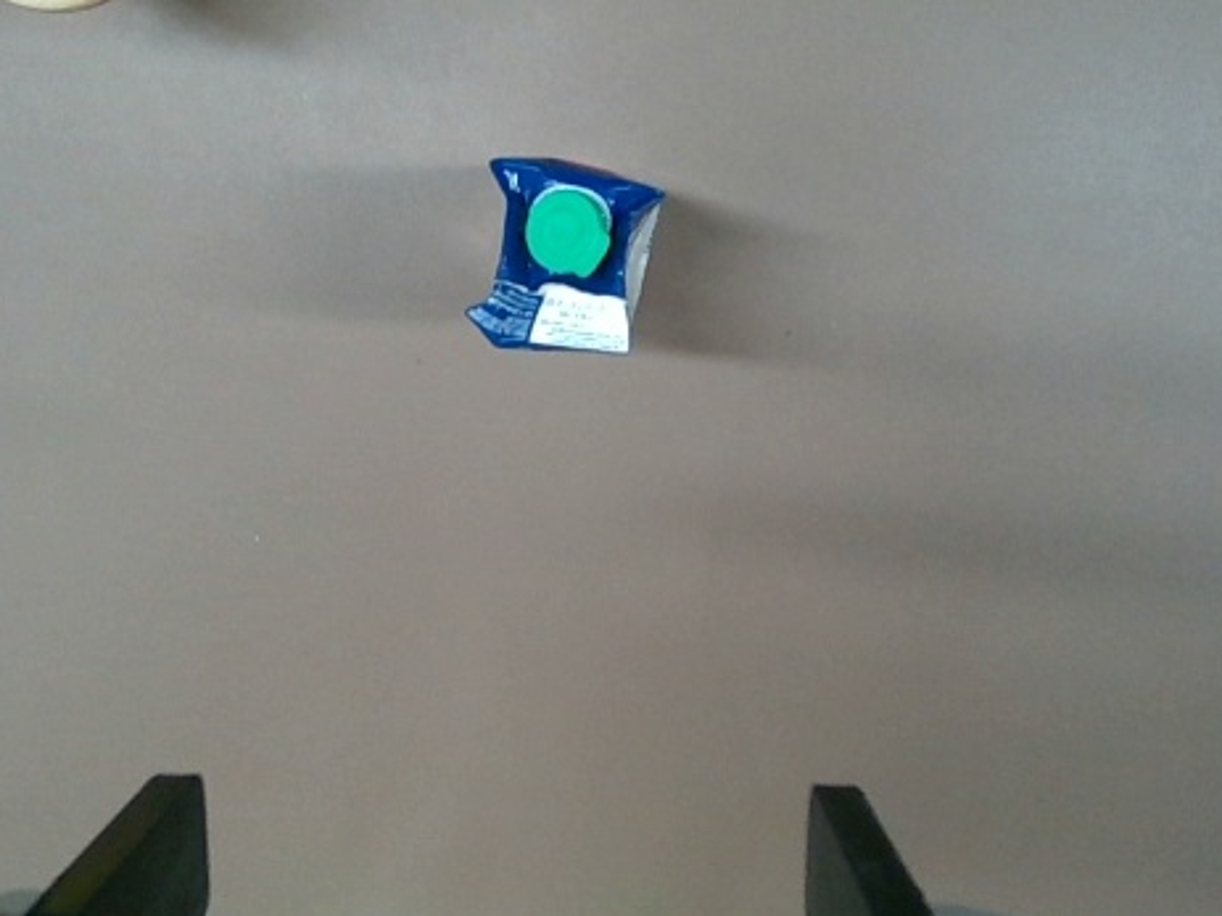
the green cap located at [568, 230] real width ... 31 millimetres
viewer distance to the green cap located at [568, 230] ... 382 millimetres
